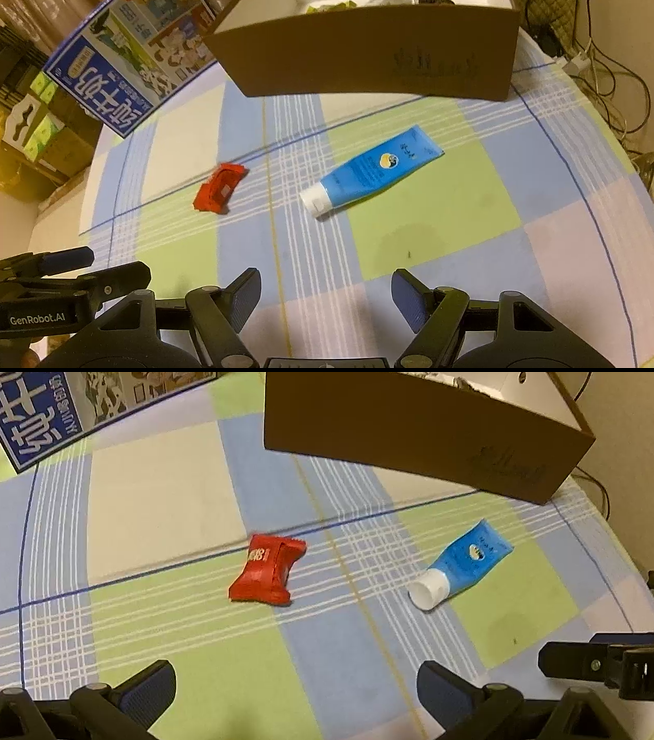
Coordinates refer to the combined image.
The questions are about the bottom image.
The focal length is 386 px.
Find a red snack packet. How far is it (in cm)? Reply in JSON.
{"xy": [267, 571], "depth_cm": 29.5}
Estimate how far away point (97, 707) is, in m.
0.082
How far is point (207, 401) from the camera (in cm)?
42.6
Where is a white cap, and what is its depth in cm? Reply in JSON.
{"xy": [430, 589], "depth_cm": 29.3}
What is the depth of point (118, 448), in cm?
37.7
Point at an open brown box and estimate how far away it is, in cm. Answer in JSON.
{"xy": [415, 424], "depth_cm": 33.3}
